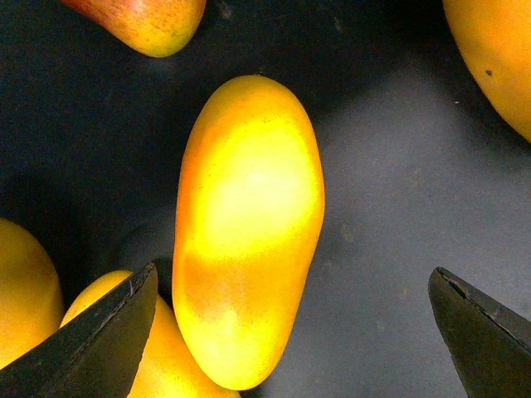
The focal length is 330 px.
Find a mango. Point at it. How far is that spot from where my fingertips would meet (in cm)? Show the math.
Where the fingertips would meet: pixel (291, 277), depth ~ 10.0 cm
Mango: pixel (250, 225), depth ~ 11.2 cm
Forward = object depth - fingertip depth = 11.2 - 10.0 = 1.2 cm
Right of the fingertips ~ -1.3 cm
Down from the fingertips ~ -1.5 cm
Total distance = sqrt(forward**2 + right**2 + down**2) = sqrt(1.2**2 + (-1.3)**2 + (-1.5)**2) = 2.3 cm
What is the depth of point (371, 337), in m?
0.161
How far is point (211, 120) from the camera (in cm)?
11.9
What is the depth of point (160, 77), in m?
0.168
